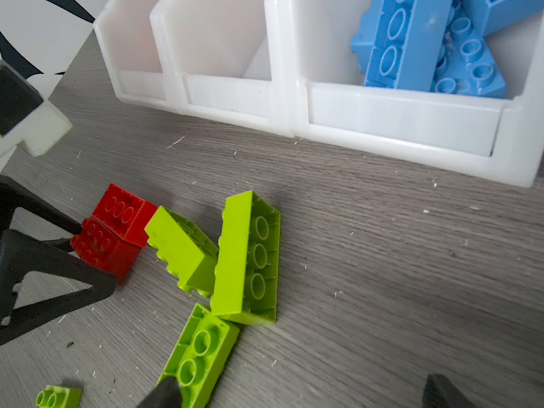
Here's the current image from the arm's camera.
The axial distance from the jaws to the green brick is 6.5 centimeters.
Horizontally, the green brick is offset from the gripper to the left.
